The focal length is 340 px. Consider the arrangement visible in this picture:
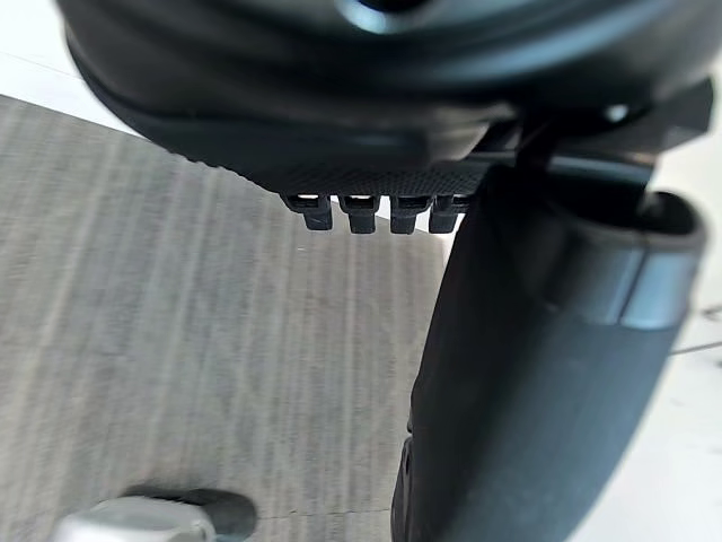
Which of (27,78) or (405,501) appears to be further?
(27,78)

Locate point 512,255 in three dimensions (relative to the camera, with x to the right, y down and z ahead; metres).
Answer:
(0.019, -0.005, 0.047)

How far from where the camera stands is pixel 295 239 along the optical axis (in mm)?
722

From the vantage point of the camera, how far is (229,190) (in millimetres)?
690

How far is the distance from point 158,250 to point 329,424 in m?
0.44

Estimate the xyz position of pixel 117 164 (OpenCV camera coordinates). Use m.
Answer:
(-0.470, -0.225, 0.605)

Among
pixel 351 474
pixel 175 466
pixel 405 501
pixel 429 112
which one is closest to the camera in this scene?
pixel 429 112

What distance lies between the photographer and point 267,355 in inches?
24.23

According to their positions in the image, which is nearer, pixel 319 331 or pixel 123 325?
pixel 123 325

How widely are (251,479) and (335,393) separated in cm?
19.4

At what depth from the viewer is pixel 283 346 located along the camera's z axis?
0.63 meters

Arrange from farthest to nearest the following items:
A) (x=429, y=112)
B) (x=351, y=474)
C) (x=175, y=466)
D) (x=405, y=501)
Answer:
(x=351, y=474), (x=175, y=466), (x=405, y=501), (x=429, y=112)

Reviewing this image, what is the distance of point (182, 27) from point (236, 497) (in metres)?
0.63

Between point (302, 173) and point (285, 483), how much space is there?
618mm

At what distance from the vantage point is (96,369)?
1.621ft

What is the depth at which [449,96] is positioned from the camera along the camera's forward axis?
4.5 cm

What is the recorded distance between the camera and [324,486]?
22.96 inches

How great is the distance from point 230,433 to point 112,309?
0.27m

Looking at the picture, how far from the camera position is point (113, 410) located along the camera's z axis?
488 mm

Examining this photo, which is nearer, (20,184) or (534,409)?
(534,409)

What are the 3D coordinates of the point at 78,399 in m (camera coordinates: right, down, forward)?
(-0.425, 0.157, 0.473)

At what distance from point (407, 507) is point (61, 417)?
1.978 feet

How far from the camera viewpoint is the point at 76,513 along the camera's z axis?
0.43 m
